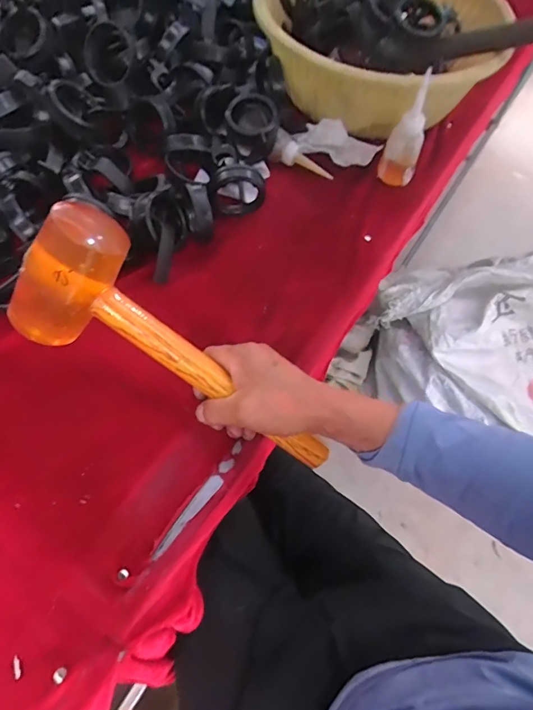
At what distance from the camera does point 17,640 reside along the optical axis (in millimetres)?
347

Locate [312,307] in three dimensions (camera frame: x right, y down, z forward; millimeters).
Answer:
(58, -60, 542)

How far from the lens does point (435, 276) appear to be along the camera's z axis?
4.049 ft

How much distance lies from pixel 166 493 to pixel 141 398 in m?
0.103

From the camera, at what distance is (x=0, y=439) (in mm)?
422

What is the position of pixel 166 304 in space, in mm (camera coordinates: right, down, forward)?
(-120, -61, 521)

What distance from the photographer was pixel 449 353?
1030 millimetres

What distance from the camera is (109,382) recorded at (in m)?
0.457

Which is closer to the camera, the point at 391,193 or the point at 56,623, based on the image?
the point at 56,623

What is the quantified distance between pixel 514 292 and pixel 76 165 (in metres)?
0.958

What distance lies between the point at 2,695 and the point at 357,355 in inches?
35.98

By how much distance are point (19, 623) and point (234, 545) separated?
0.250 m

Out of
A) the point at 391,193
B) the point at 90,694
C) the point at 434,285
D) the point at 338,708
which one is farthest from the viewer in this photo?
the point at 434,285

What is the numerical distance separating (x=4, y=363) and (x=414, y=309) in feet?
3.019

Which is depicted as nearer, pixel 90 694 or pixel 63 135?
pixel 90 694

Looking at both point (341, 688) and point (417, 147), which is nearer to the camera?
point (341, 688)

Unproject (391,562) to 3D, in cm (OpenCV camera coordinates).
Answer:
(15.7, 26.0, 54.3)

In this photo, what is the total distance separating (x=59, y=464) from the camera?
16.32 inches

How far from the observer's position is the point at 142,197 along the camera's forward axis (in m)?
0.521

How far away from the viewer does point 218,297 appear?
524 millimetres

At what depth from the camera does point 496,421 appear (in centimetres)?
101.0

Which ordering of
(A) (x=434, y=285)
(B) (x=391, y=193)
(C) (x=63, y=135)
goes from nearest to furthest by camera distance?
(C) (x=63, y=135), (B) (x=391, y=193), (A) (x=434, y=285)

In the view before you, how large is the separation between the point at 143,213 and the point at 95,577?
1.229 ft
